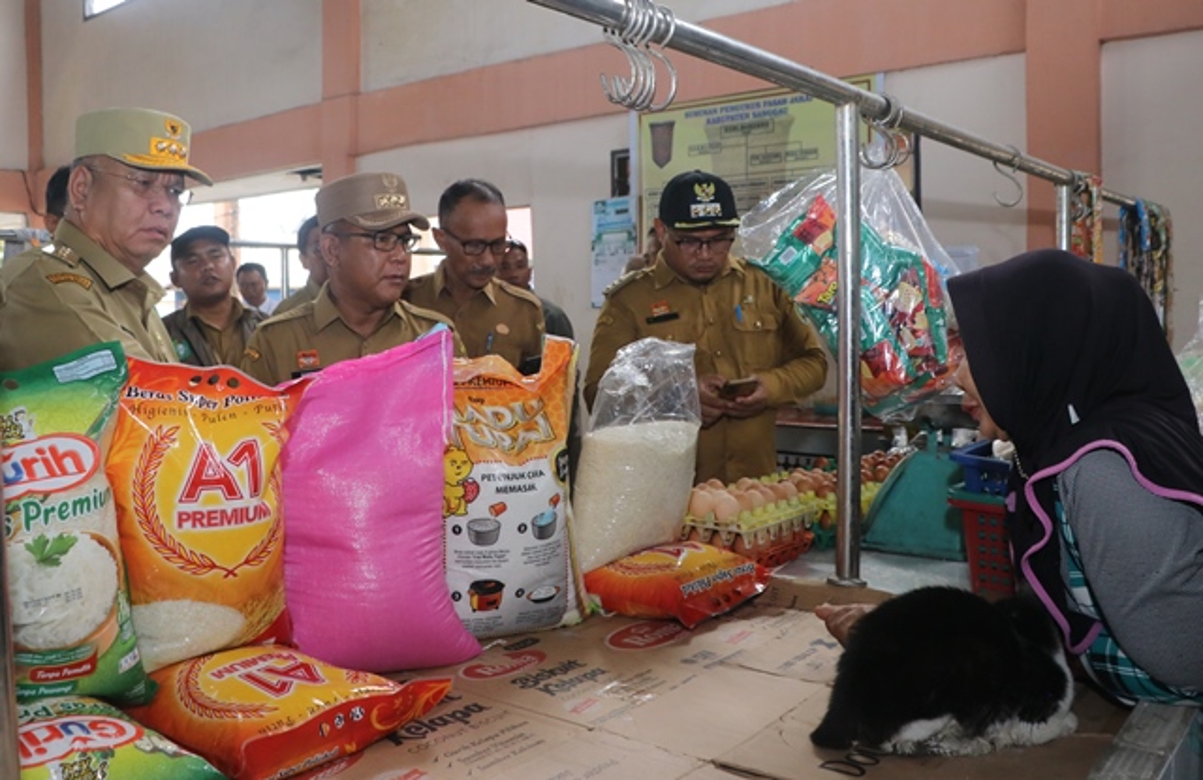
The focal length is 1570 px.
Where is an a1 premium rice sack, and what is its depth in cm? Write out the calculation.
Location: (200, 508)
Edge pixels: (196, 369), (207, 651)
Size in the image = sqrt((207 - 196)**2 + (651 - 369)**2) = 282 px
Real size ~ 40.3 cm
Depth = focal length * real size / size in the image = 1570 * 40.3 / 282 = 224.4 cm
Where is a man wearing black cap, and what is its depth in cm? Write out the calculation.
Location: (717, 326)
Edge pixels: (664, 190), (769, 472)
Size in the image = sqrt((769 - 664)**2 + (472 - 190)**2) = 301 px
Real size ~ 76.9 cm
Depth = focal length * real size / size in the image = 1570 * 76.9 / 301 = 401.1 cm
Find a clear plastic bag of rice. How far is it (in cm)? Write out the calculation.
Location: (638, 453)
Edge pixels: (608, 562), (664, 341)
Size in the image = sqrt((664 - 608)**2 + (562 - 341)**2) = 228 px
Real size ~ 40.7 cm
Depth = focal length * real size / size in the image = 1570 * 40.7 / 228 = 280.3 cm
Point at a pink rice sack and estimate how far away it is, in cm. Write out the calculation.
Location: (373, 514)
Edge pixels: (369, 668), (376, 356)
Size in the image = sqrt((376 - 369)**2 + (668 - 356)**2) = 312 px
Real size ~ 47.6 cm
Depth = focal length * real size / size in the image = 1570 * 47.6 / 312 = 239.5 cm
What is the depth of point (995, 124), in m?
5.50
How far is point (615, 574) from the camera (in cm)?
267.0
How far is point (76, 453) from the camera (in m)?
2.10
